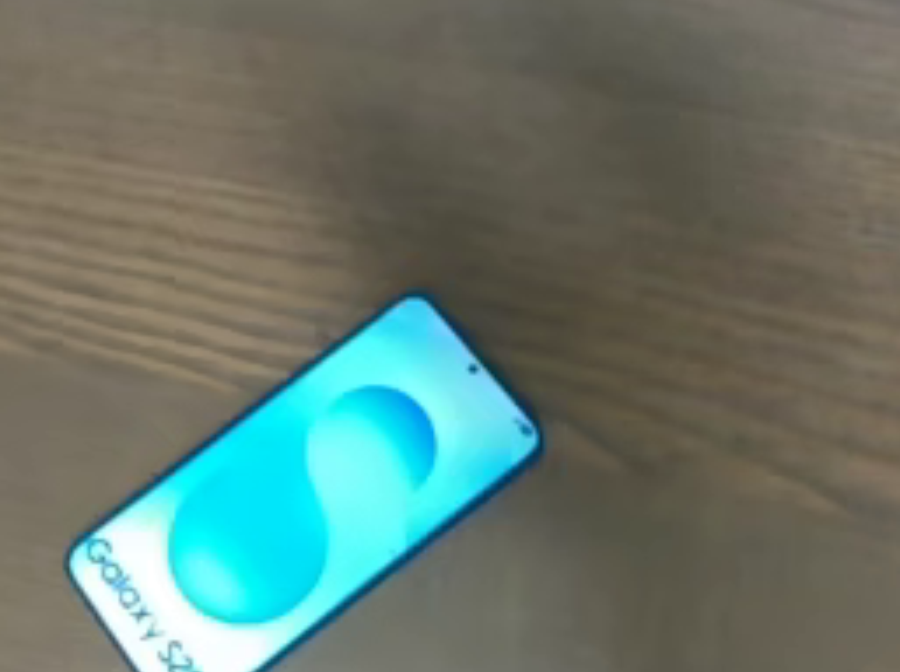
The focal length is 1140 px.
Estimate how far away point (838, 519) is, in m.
0.386
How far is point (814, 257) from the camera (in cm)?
41.0
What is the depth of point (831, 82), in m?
0.427
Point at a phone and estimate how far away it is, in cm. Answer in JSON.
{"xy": [295, 509], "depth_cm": 39.1}
